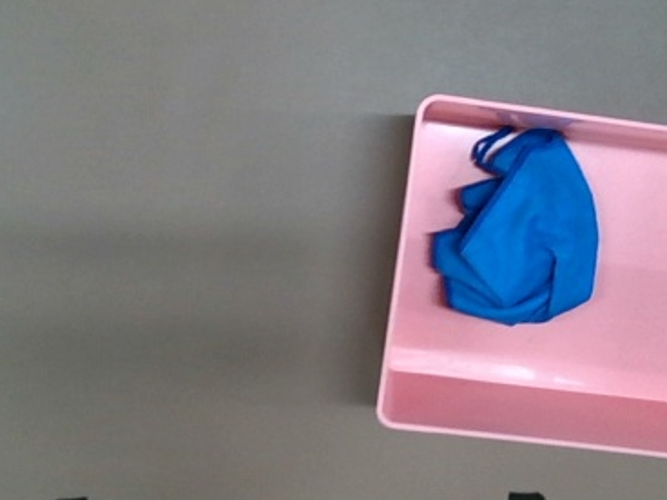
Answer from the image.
What's the 3D distance the point at (156, 11) to the point at (251, 40)?
about 7.9 cm
How far apart are the point at (551, 20) and the point at (84, 221) in real space, point to point?
about 42.3 cm
What distance is the point at (84, 221) from the camera at?
about 59.8 cm
Next, the distance between the point at (461, 354) and the point at (249, 115).
about 27.3 cm
What's the depth to the point at (551, 20)?
about 56.6 cm
Estimate the camera's range to the point at (251, 40).
about 57.3 cm
